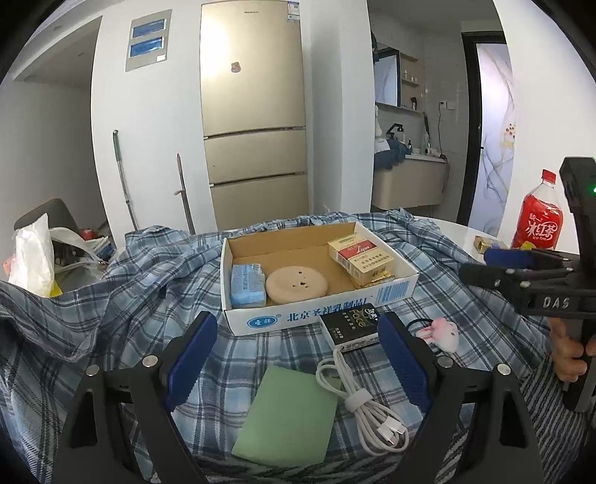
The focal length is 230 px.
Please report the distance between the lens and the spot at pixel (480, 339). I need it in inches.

Approximately 7.8 in.

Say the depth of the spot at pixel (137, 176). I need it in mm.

Approximately 1280 mm.

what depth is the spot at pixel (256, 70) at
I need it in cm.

Approximately 84.2 cm.

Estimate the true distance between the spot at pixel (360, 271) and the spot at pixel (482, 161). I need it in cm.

Approximately 198.3 cm.

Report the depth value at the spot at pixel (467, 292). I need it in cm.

Approximately 27.0 cm.

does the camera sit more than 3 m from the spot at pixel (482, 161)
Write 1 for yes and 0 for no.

0

